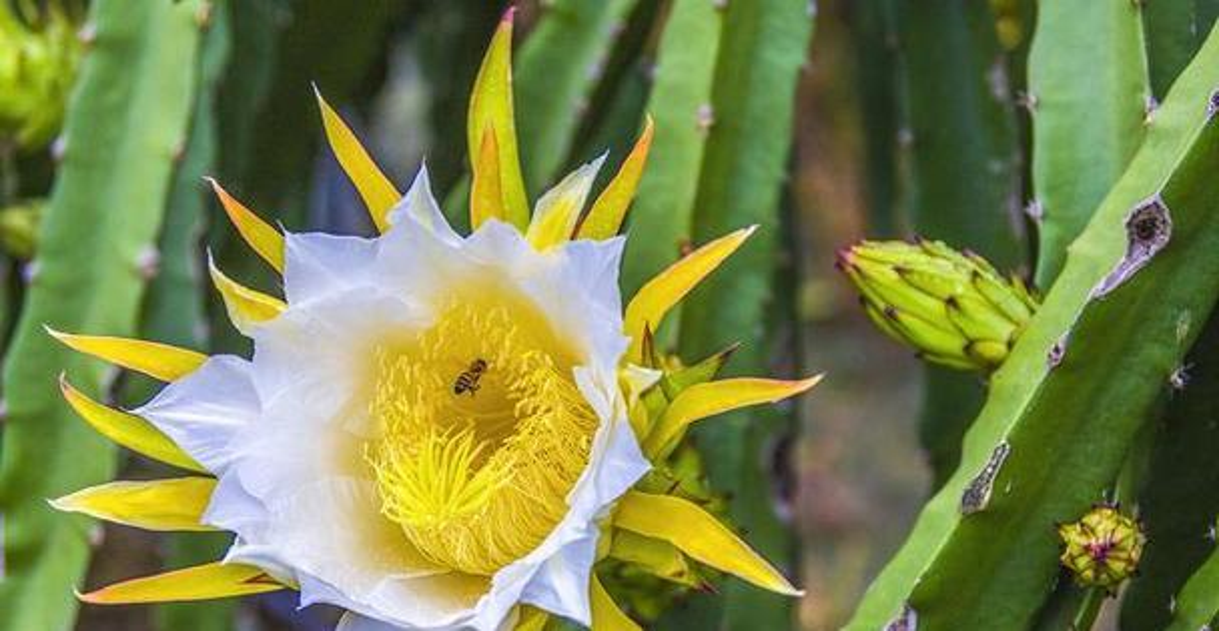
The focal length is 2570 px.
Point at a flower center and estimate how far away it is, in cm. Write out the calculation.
Pixel: (480, 435)
Edges: (464, 571), (494, 307)
Span in the image = √((494 − 464)² + (571 − 307)²) = 266 px
Actual span ≈ 8.1 cm
Distance = focal length × actual span ÷ span in the image = 2570 × 8.1 ÷ 266 = 78.3 cm
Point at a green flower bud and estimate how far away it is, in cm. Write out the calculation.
Pixel: (939, 301)
Edges: (839, 257), (1017, 335)
Span in the image = √((1017 − 839)² + (335 − 257)²) = 194 px
Actual span ≈ 6.2 cm
Distance = focal length × actual span ÷ span in the image = 2570 × 6.2 ÷ 194 = 82.1 cm
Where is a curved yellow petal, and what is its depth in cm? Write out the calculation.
Pixel: (500, 123)
Edges: (504, 15), (512, 223)
Span in the image = √((512 − 504)² + (223 − 15)²) = 208 px
Actual span ≈ 6.3 cm
Distance = focal length × actual span ÷ span in the image = 2570 × 6.3 ÷ 208 = 77.8 cm
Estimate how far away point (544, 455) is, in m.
0.785
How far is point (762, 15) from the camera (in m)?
0.907
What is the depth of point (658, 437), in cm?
75.9
